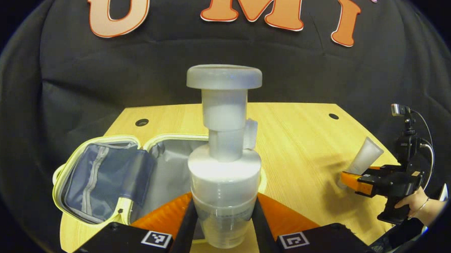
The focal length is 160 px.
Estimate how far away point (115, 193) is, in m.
0.272
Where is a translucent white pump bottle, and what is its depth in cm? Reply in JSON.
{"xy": [224, 163], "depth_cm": 9.2}
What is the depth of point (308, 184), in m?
0.375
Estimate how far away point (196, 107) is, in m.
0.722
